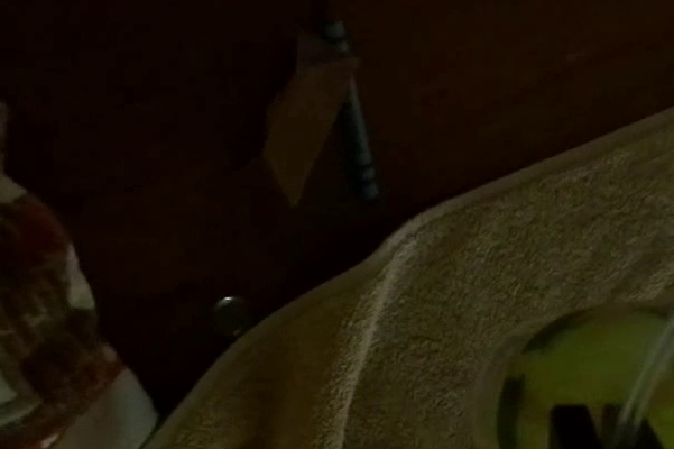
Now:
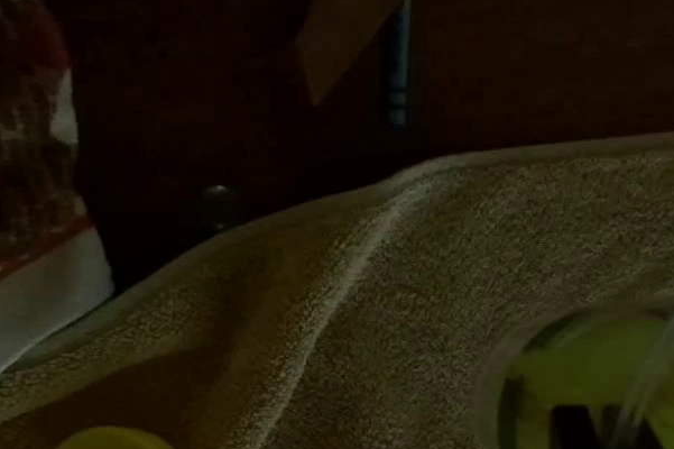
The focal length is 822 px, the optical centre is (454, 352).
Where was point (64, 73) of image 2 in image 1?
[68, 249]
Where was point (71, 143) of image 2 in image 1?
[89, 306]
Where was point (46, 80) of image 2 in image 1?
[55, 264]
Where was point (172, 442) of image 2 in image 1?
out of view
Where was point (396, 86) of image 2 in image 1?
[362, 164]
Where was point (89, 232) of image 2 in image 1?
[124, 373]
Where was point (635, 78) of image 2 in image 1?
[581, 89]
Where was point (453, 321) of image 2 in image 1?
[468, 355]
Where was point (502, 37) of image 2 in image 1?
[448, 91]
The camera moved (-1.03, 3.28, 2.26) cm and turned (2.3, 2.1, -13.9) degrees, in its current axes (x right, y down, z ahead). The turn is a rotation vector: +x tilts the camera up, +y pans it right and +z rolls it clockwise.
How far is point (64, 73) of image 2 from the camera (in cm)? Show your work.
Match in image 1: (68, 249)
Lens distortion: small
Without the rotation = (68, 249) rotated by (-2.3, -2.1, 13.9) degrees = (66, 186)
Shift in y = 186 - 73 = 113 px
Pixels from centre = 186 - 352 = -166 px
Depth = (focal length * move down - pixels from centre * move ahead) / shift = (822 * 3.28 - (-166) * 2.26) / 113 = (2696.16 - (-375.16)) / 113 = 3071.32 / 113 = 27.2 cm
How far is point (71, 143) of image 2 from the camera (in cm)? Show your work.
Match in image 1: (89, 306)
Lens distortion: small
Without the rotation = (89, 306) rotated by (-2.3, -2.1, 13.9) degrees = (72, 247)
Shift in y = 247 - 143 = 104 px
Pixels from centre = 247 - 352 = -105 px
Depth = (focal length * move down - pixels from centre * move ahead) / shift = (822 * 3.28 - (-105) * 2.26) / 104 = (2696.16 - (-237.3)) / 104 = 2933.46 / 104 = 28.2 cm
